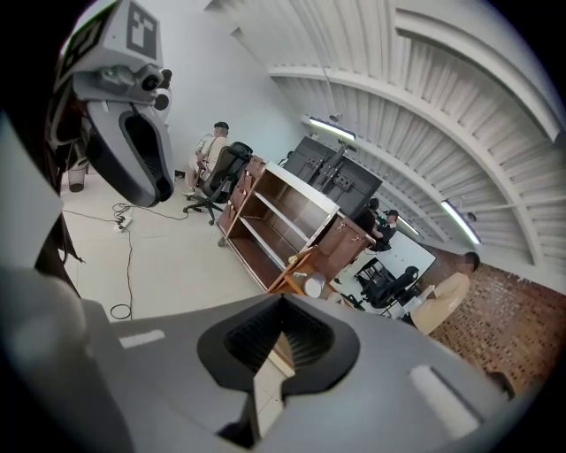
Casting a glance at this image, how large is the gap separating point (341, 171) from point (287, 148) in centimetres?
306.7

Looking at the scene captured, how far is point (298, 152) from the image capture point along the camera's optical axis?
5.622 feet

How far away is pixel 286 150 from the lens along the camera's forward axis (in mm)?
3906

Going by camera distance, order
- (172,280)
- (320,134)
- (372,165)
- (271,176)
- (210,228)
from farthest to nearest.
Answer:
1. (320,134)
2. (372,165)
3. (210,228)
4. (271,176)
5. (172,280)

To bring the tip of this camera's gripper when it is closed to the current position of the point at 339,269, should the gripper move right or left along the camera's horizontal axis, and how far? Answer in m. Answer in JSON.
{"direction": "right", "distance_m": 0.380}

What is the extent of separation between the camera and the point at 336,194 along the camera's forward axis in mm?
1509

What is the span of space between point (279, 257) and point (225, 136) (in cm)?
194.1

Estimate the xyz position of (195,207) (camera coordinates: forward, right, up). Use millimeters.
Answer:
(1669, -1243, 284)

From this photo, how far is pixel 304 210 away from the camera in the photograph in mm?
1390

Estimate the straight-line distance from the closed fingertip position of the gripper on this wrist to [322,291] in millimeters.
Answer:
726

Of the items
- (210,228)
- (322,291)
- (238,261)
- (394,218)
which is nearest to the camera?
(322,291)

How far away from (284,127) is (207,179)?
120.39 inches

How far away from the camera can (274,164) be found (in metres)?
1.070

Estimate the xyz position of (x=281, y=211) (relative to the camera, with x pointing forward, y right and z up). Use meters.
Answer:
(1.240, -0.017, 0.156)

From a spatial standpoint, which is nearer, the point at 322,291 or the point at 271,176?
the point at 322,291

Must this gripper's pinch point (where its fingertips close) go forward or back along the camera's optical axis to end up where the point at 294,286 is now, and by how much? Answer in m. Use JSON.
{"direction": "forward", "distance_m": 0.516}

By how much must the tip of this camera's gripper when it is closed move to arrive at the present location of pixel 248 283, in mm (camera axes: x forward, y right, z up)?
(1164, -351, -513)

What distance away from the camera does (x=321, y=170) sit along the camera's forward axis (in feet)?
4.887

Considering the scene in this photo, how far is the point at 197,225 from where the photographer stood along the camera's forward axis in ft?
4.918

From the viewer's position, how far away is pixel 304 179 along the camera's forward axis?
1.628 meters

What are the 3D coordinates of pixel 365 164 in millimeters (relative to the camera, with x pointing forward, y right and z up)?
(3600, 2596, 2009)

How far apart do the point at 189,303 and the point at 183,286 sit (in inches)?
6.11

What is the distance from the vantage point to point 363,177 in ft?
4.495

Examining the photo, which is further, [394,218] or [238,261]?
[394,218]

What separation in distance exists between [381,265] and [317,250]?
276.4cm

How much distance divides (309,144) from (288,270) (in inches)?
67.37

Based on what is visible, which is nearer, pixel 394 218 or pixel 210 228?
pixel 210 228
